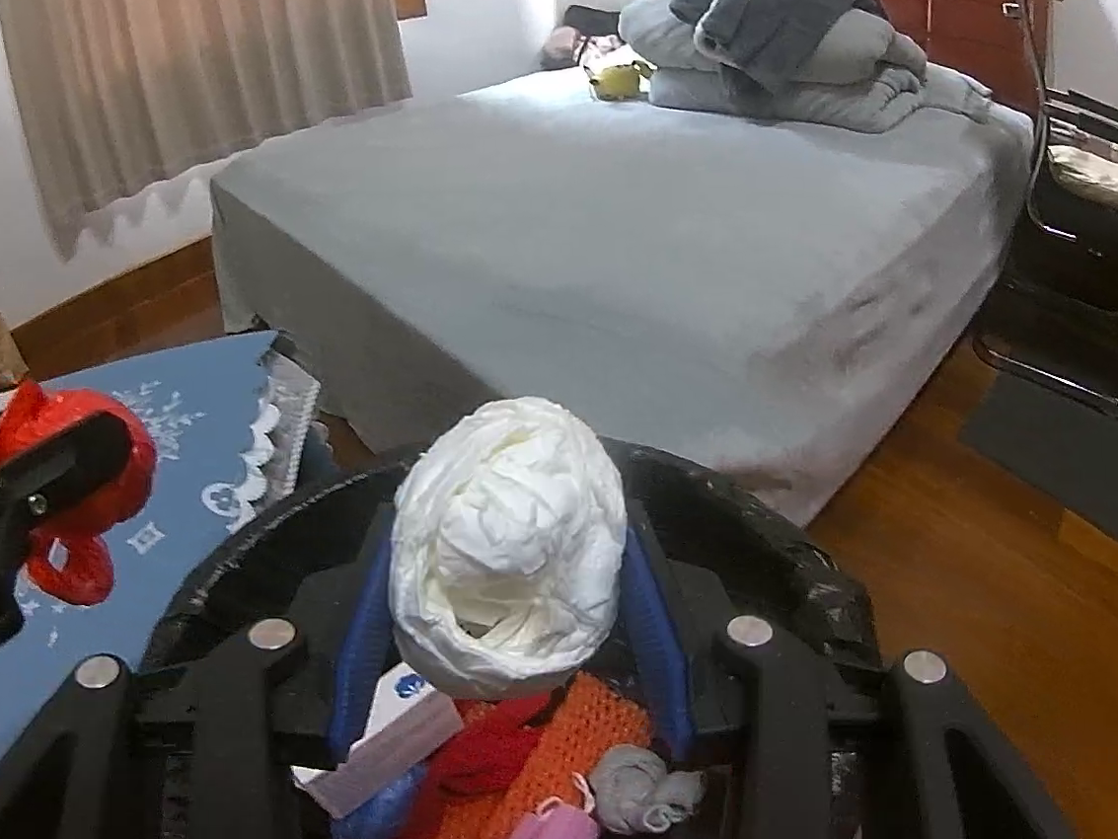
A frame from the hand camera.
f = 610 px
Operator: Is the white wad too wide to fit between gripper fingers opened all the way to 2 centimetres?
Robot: yes
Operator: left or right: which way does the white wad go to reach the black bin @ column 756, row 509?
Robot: right
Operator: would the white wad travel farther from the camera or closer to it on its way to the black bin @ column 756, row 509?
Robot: farther
